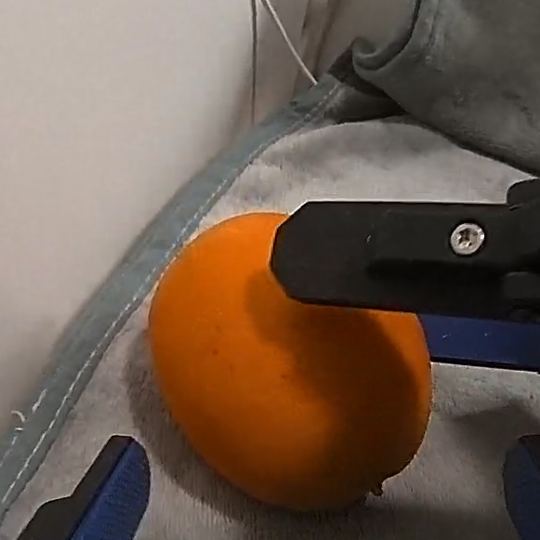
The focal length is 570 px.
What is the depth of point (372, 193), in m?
0.236
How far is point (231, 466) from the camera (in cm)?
11.5
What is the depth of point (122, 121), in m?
0.151
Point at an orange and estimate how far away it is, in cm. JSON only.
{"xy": [265, 381], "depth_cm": 10.7}
